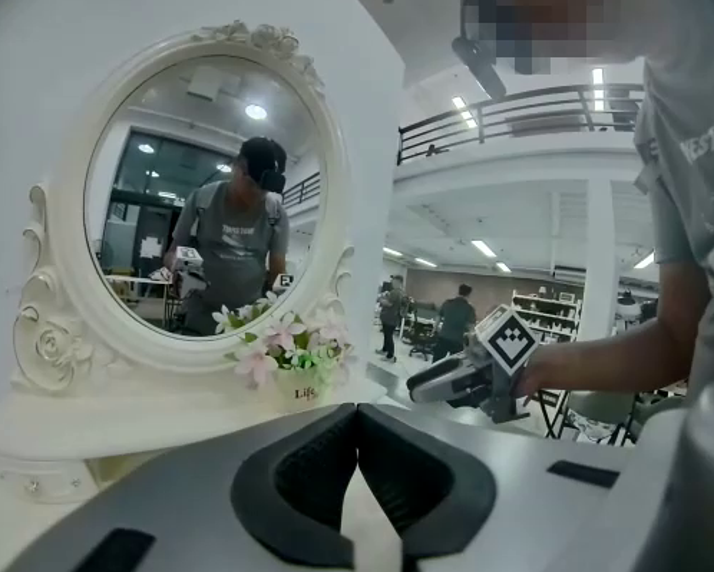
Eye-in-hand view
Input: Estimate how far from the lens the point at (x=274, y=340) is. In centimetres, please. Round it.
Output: 32
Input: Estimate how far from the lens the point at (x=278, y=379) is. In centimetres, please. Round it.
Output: 32
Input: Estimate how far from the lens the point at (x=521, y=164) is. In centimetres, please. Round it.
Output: 173
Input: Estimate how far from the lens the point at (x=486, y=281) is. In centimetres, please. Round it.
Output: 458
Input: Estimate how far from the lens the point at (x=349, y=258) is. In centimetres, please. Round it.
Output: 51
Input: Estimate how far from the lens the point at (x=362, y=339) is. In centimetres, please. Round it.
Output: 61
